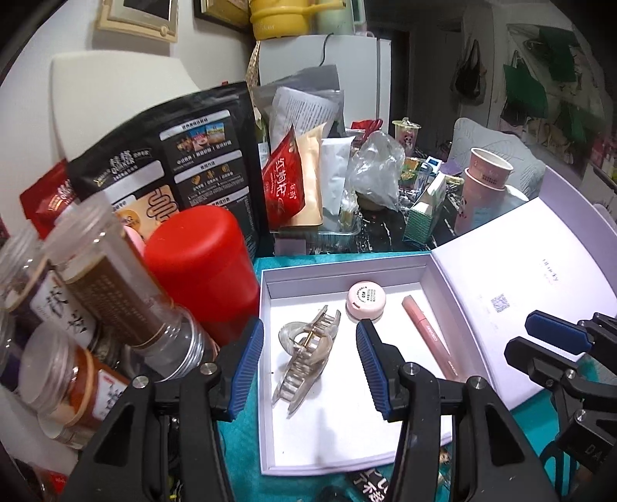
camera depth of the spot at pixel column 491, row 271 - 9 in
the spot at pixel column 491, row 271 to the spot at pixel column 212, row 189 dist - 14 in
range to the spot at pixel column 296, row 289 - 12 in
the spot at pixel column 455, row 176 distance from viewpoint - 22 in
